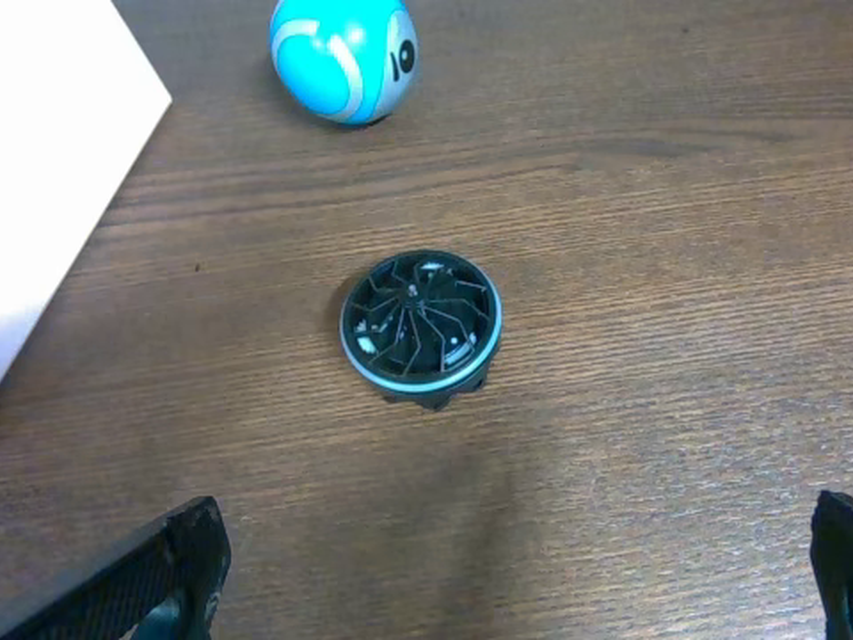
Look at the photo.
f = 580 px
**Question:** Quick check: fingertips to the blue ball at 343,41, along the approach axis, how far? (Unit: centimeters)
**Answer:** 17.0 cm

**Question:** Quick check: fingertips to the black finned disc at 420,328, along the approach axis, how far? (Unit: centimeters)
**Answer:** 9.5 cm

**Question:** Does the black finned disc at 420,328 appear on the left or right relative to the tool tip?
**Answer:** Left

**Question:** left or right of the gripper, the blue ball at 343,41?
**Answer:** Left

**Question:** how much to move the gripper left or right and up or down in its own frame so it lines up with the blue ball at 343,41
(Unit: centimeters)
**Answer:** Left 6.2 cm / up 7.6 cm

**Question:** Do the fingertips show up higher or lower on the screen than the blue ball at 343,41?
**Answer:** Lower

